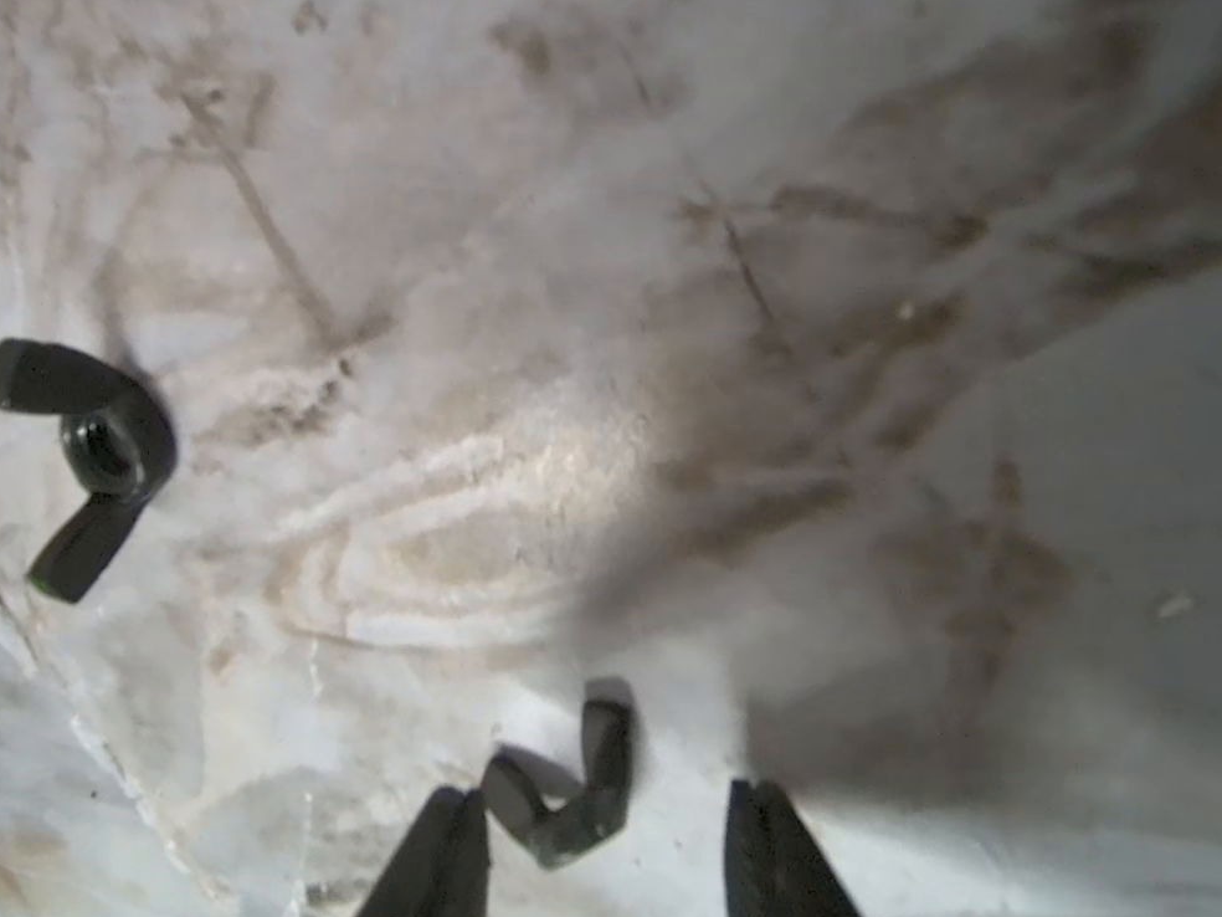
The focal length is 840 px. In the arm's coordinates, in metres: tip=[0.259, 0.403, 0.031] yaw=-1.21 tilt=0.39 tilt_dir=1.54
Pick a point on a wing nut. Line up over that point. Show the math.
Wing nut: at (570, 804)
Spot straight below the gripper: (637, 776)
Offset right in the image: about -0.009 m
Offset up in the image: about -0.006 m
Image right, in the arm's axes = (cos(yaw), sin(yaw)) = (cos(-1.21), sin(-1.21)) = (0.353, -0.936)
Image up, in the arm's axes = (-sin(yaw), cos(yaw)) = (0.936, 0.353)
Move = offset right * image right + offset up * image up = -0.009 * (0.353, -0.936) + (-0.006) * (0.936, 0.353) = (-0.009, 0.006) m
New position = tip + move = (0.259, 0.403) + (-0.009, 0.006) = (0.250, 0.409) m
Distance to move = sqrt((-0.009)^2 + 0.006^2) = 0.011 m
Lined up before the move (within 0.02 m)? 0.011 < 0.02, so yes
